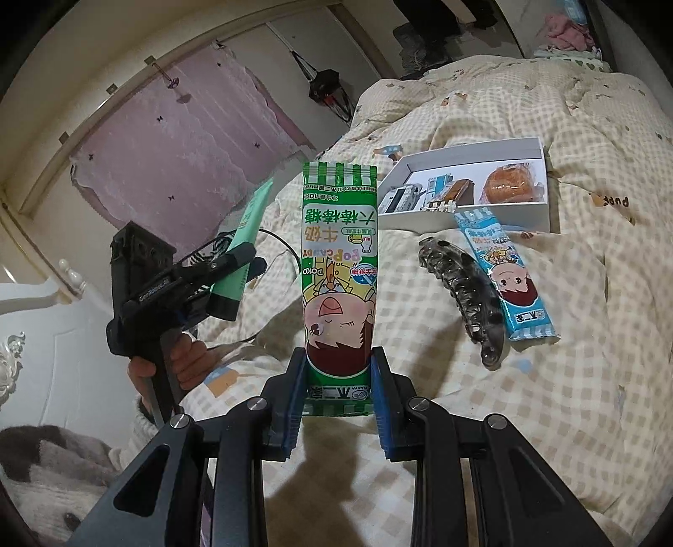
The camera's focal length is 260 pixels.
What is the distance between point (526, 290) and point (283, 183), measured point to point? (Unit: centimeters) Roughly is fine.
Around 184 centimeters.
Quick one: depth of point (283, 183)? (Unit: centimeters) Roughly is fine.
174 centimeters or so.
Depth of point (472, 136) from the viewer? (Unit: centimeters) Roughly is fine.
I'd say 35 centimeters.
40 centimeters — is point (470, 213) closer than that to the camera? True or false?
true
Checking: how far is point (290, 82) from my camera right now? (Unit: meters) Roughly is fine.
Looks like 1.54 meters.
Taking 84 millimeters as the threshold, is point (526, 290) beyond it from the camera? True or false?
true
